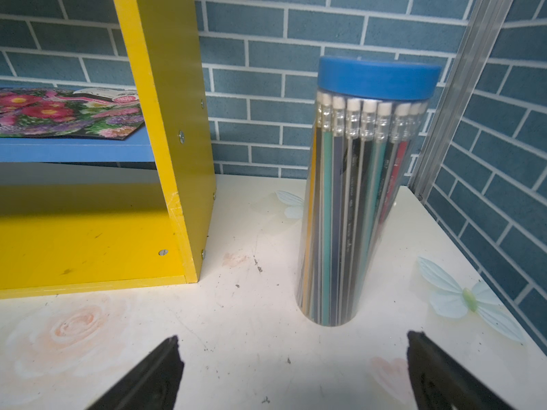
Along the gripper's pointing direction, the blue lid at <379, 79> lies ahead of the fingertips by 65 mm.
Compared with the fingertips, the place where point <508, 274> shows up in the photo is higher.
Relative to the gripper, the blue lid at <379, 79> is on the right.
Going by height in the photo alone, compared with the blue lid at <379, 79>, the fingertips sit lower.
